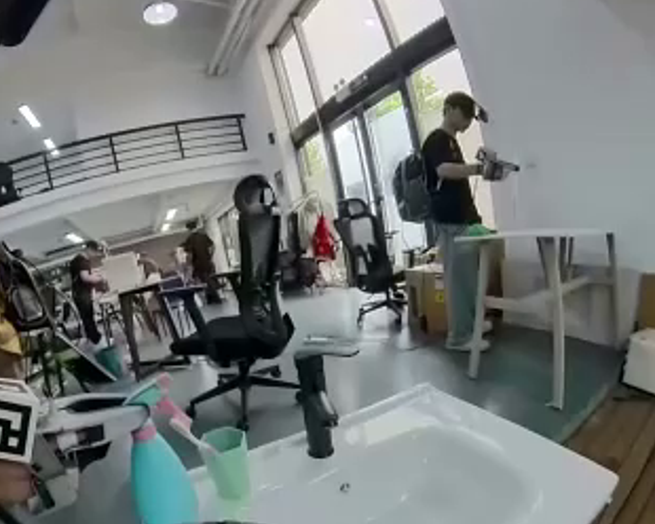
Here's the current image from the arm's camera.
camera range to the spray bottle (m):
0.3
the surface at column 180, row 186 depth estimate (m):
5.6
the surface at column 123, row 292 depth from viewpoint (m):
2.1
